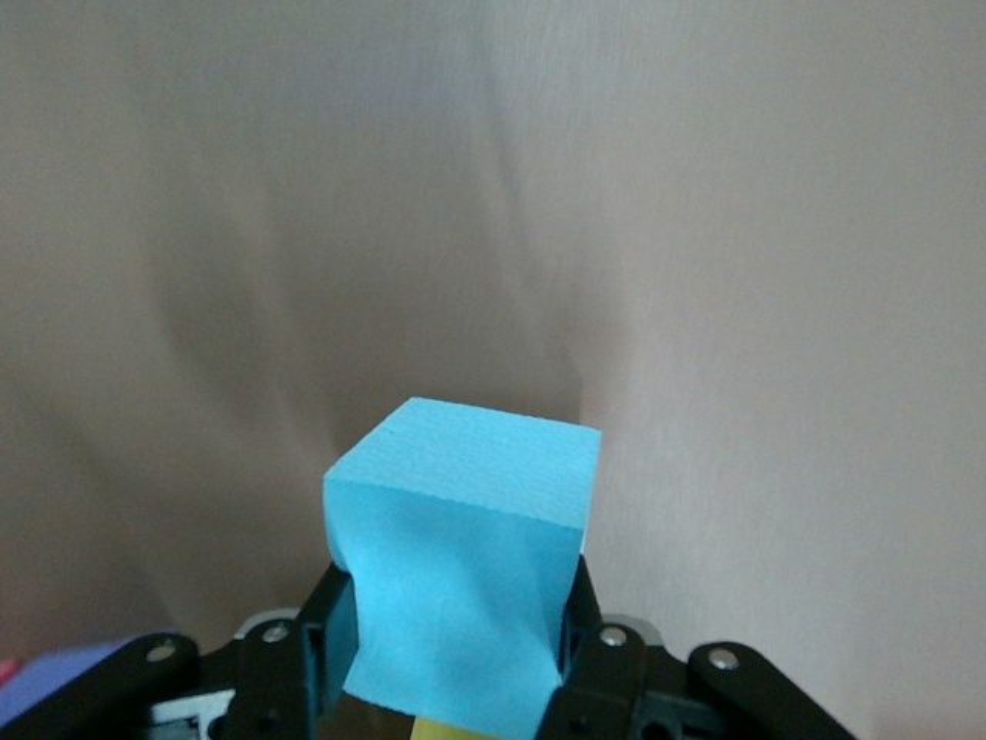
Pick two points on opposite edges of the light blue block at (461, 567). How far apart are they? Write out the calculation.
True span ≈ 5.4 cm
Opposite edges: (331, 545), (570, 587)
Span in pixels = sqrt((570 - 331)^2 + (587 - 545)^2) = 243 px
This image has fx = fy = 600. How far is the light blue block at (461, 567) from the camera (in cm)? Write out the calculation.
Depth = focal length * true span / span in pixels = 600 * 5.4 / 243 = 13.3 cm
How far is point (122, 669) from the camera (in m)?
0.10
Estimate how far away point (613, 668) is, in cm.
10.6
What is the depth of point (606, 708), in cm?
8.8
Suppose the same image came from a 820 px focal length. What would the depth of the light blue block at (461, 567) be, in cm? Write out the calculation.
Depth = focal length * true span / span in pixels = 820 * 5.4 / 243 = 18.2 cm
